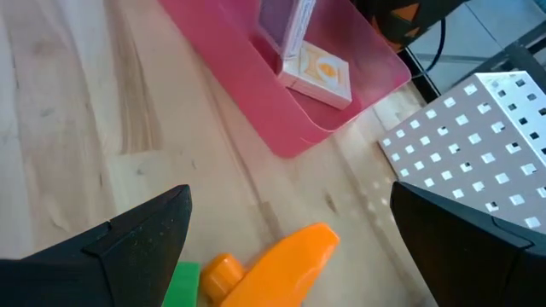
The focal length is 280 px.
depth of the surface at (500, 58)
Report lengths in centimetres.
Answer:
236.0
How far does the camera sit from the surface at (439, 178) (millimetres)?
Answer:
282
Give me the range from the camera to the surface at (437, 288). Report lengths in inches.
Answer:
3.3
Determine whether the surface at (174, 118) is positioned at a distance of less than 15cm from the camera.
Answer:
No.
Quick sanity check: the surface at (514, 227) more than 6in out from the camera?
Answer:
No.
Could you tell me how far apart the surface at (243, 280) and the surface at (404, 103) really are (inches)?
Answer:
13.8
